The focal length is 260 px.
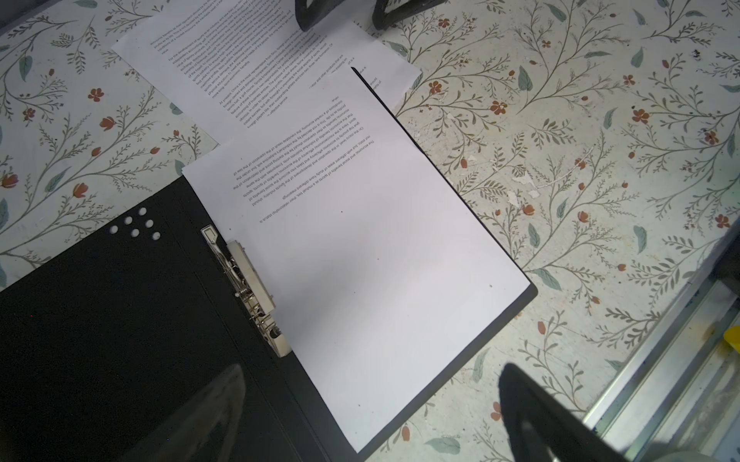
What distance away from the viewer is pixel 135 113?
289 mm

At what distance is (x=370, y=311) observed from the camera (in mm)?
242

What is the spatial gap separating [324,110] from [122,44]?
0.833 feet

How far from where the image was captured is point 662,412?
230 mm

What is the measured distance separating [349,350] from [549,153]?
286mm

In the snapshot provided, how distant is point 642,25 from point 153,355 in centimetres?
64.6

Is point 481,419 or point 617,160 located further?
point 617,160

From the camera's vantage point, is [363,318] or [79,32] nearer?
[363,318]

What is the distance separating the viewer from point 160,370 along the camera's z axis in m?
0.23

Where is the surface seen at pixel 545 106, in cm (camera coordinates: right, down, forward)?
(20.2, -13.5, 29.9)

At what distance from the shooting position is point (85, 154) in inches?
10.88

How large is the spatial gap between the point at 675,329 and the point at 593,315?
0.08 m

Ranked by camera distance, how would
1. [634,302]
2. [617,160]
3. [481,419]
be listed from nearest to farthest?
1. [481,419]
2. [634,302]
3. [617,160]

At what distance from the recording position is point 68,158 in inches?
10.82

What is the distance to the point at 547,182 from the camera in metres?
0.28

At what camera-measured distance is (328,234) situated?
258 millimetres

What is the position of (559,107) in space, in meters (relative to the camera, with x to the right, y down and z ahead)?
(0.217, -0.133, 0.298)

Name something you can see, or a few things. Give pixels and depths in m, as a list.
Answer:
- metal clip (248,288): 0.236 m
